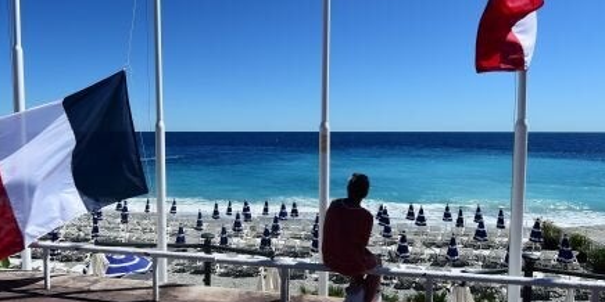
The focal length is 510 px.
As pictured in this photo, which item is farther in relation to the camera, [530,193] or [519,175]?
[530,193]

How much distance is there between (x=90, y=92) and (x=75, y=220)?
18.9 meters

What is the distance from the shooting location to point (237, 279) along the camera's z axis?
43.7 ft

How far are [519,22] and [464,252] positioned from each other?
42.0 ft

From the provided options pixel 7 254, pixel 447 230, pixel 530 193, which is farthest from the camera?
pixel 530 193

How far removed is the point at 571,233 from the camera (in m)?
20.5

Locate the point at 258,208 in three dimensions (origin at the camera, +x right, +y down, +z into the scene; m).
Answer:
(-2.80, 3.69, 32.47)

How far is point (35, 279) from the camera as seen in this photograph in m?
5.75

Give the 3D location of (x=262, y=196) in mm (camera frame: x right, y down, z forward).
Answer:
(-3177, 3616, 40657)

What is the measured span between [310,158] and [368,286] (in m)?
74.3

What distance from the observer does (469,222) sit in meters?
26.8

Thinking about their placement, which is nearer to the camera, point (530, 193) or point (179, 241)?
point (179, 241)

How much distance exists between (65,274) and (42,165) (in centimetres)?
164

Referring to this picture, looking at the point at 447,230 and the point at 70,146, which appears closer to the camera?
the point at 70,146

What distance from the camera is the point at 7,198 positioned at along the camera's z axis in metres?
4.94

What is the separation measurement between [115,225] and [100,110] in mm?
17890

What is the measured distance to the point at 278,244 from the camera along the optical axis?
55.8 feet

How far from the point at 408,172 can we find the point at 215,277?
49.0 meters

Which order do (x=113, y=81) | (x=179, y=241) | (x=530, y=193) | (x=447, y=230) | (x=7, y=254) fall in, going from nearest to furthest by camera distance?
(x=7, y=254)
(x=113, y=81)
(x=179, y=241)
(x=447, y=230)
(x=530, y=193)

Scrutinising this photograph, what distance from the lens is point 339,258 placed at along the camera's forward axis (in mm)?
4551

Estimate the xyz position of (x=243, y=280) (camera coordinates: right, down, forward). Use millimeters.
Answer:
(-1530, 3361, 13073)

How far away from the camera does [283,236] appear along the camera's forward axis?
18.8 m

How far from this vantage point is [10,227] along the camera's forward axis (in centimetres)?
488
